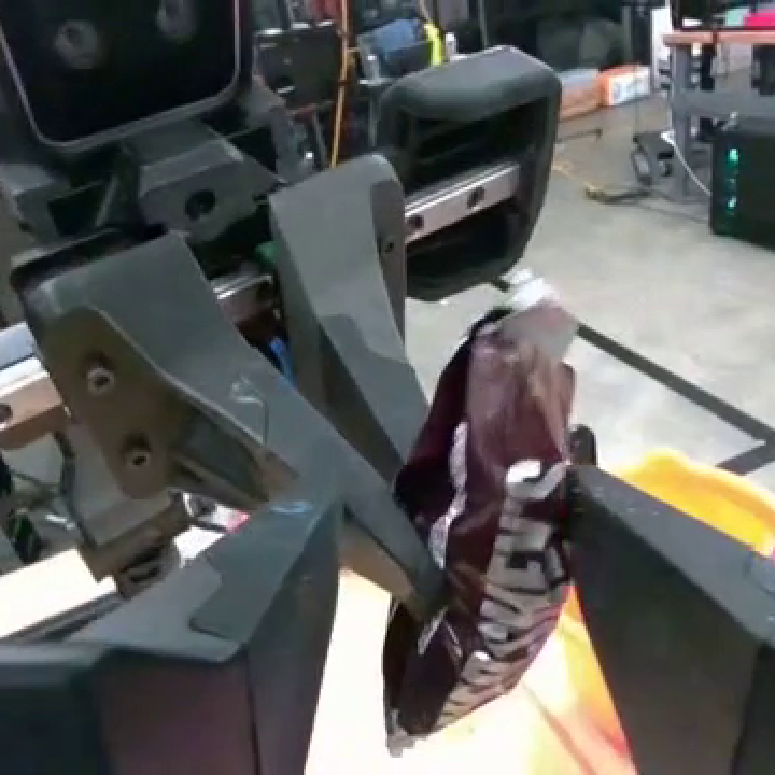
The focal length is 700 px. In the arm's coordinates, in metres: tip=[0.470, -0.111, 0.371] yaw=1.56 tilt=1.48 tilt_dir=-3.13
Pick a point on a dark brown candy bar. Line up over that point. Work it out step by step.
Dark brown candy bar: at (481, 481)
Where the gripper would land: (471, 502)
Error right in the picture ≈ 0.002 m
Error up in the picture ≈ -0.007 m (as if seen from straight overhead; perspective puts the point's pixel above the landing spot)
Picture right, in the arm's axes = (cos(yaw), sin(yaw)) = (cos(1.56), sin(1.56)) = (0.011, 1.000)
Picture up, in the arm's axes = (-sin(yaw), cos(yaw)) = (-1.000, 0.011)
Move = error right × picture right + error up × picture up = 0.002 × (0.011, 1.000) + (-0.007) × (-1.000, 0.011) = (0.007, 0.002) m
Target = tip + move = (0.470, -0.111) + (0.007, 0.002) = (0.477, -0.109) m
Length of the move = √(0.007² + 0.002²) = 0.007 m
Lined up to begin with (within 0.02 m)? 0.007 < 0.02, so yes
